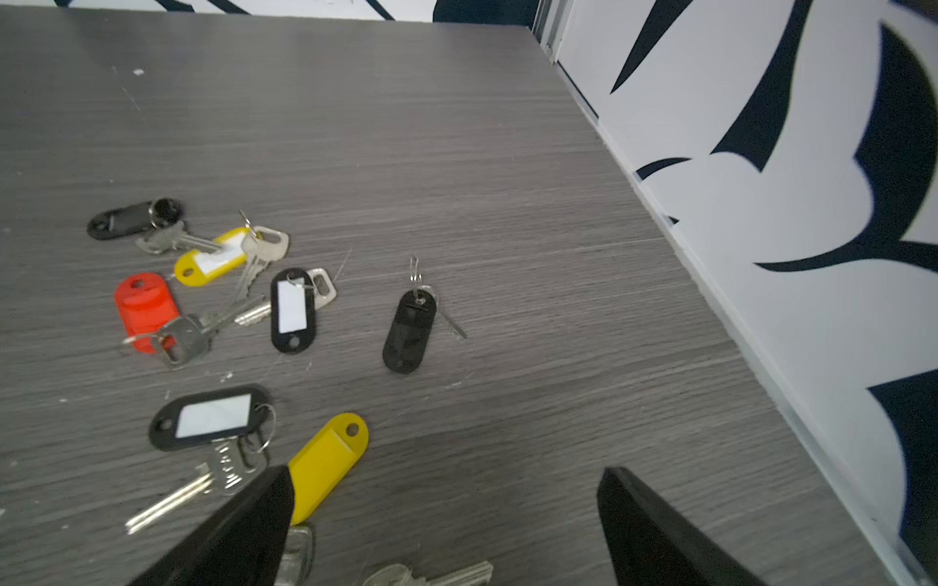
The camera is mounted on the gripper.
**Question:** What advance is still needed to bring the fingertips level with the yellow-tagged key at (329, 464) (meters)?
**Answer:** 0.037 meters

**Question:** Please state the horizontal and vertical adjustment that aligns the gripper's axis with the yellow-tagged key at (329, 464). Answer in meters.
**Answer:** left: 0.058 meters, then down: 0.042 meters

